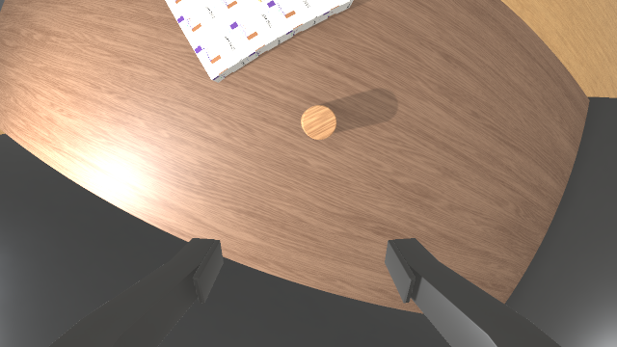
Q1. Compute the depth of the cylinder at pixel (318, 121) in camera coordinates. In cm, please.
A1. 34.9

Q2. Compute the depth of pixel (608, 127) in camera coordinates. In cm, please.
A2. 34.8

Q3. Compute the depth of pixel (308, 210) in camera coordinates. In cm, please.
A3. 42.6

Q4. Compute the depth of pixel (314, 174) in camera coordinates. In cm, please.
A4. 41.4

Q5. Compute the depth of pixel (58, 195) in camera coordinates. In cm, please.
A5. 44.6

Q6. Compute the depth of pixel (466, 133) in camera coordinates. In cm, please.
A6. 41.5

